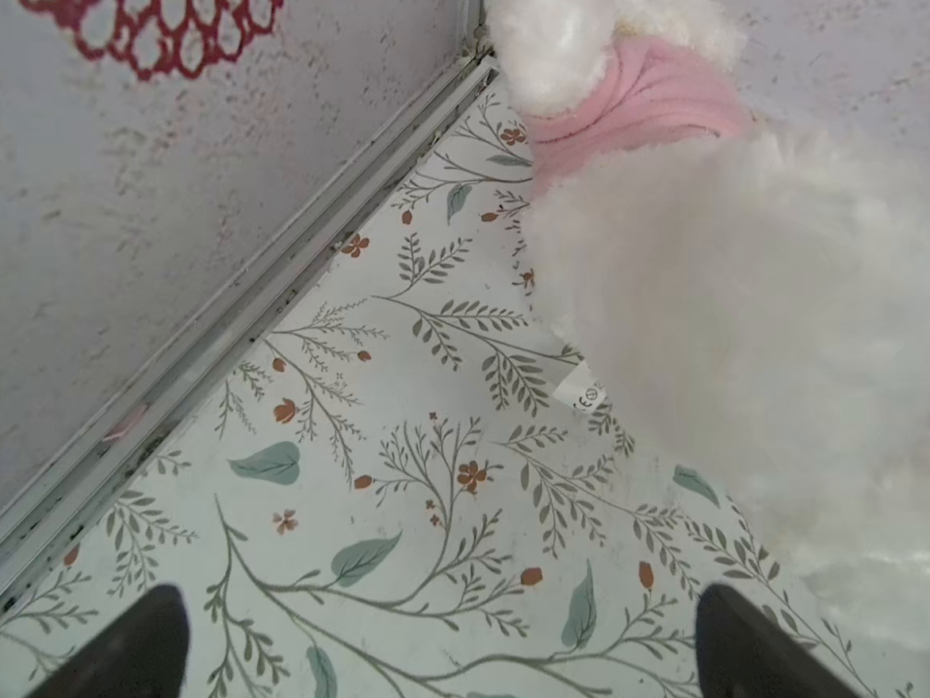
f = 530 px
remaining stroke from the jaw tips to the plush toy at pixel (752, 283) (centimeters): 3
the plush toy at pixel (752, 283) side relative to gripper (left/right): right
